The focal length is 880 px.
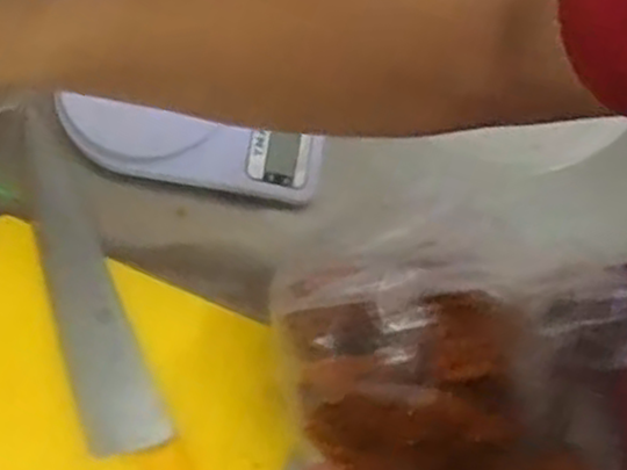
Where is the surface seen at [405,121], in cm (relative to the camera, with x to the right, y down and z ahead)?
(3.8, -4.9, 38.2)

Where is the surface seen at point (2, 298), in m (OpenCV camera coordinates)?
(-0.210, 0.044, 0.577)

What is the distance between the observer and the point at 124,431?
0.563 metres

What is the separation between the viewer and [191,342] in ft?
1.931

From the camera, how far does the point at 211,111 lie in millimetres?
385

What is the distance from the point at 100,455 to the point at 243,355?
11.2 cm

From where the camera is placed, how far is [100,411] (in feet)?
1.844

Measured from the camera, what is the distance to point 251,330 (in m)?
0.600

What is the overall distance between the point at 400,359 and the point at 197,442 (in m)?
0.142

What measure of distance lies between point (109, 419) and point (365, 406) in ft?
0.530

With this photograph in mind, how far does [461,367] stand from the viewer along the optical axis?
0.522m

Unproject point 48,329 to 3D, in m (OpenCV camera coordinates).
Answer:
(-0.179, 0.064, 0.581)

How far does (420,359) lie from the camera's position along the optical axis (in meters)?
0.536

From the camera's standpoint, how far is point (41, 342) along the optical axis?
1.906ft

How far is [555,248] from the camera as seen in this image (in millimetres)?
630

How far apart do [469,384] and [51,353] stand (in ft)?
0.879
